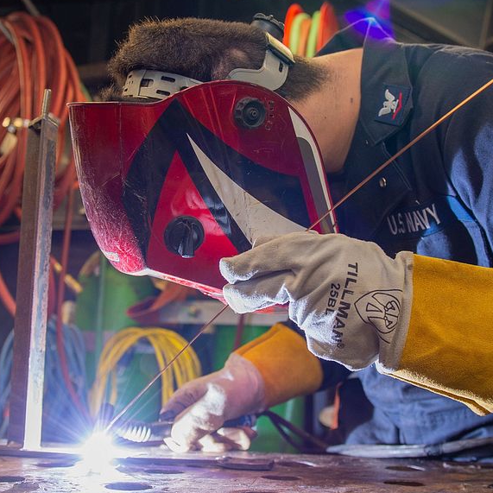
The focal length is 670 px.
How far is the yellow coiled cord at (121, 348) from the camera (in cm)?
217.4
